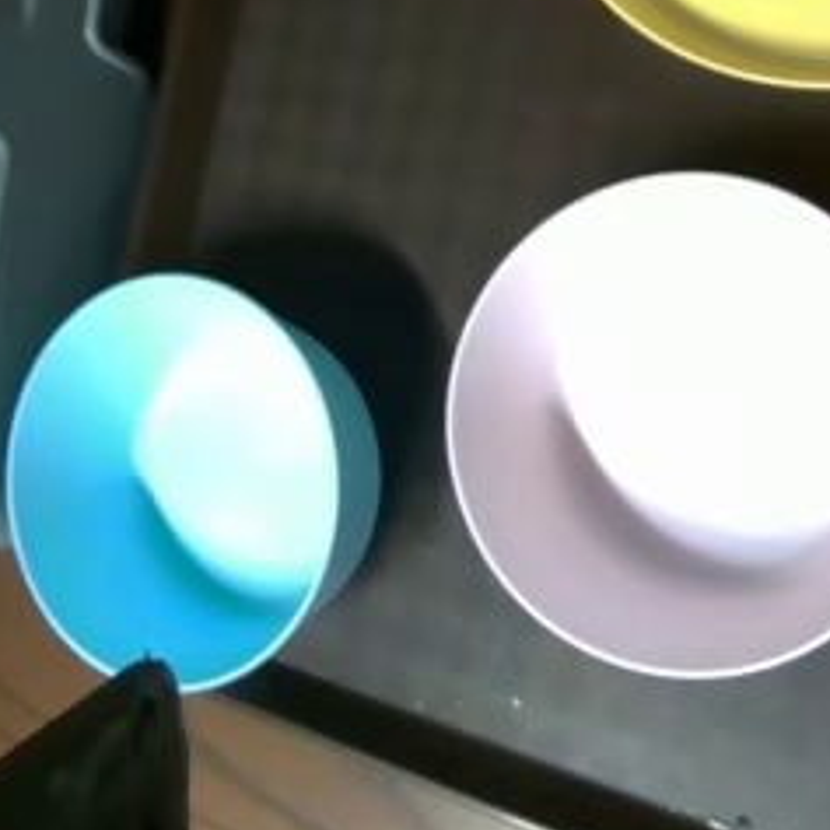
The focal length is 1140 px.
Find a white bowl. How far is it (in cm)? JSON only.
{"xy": [695, 386], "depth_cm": 30.7}
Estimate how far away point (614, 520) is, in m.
0.312
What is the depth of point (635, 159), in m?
0.327
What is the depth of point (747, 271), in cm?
29.3
